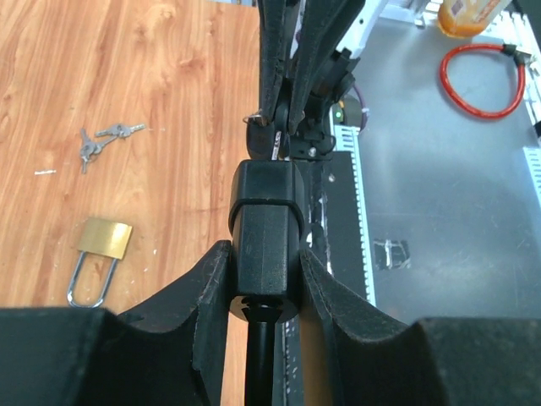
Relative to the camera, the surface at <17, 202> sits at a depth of 46.8 cm.
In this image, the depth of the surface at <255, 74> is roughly 62.8 cm.
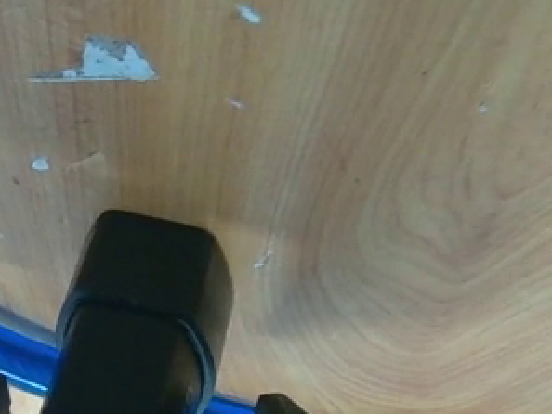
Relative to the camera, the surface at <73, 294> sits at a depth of 12.1 cm.
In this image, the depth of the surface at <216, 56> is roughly 9.8 cm.
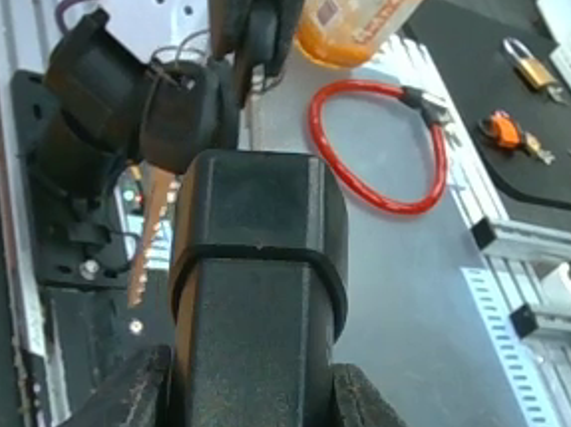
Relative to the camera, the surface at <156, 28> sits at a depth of 52.5 cm.
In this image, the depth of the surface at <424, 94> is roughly 102.2 cm.
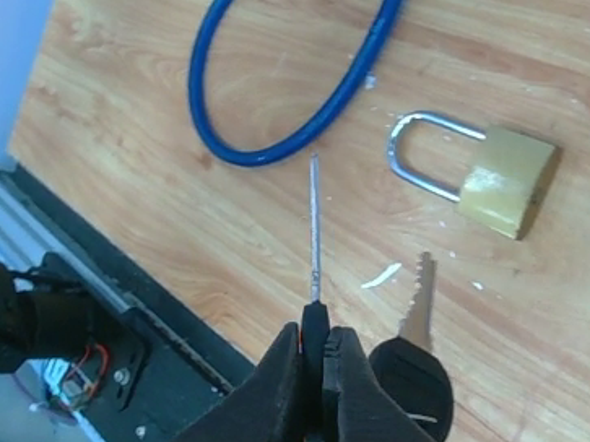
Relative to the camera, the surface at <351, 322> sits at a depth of 47.4 cm.
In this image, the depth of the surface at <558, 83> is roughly 39.6 cm.
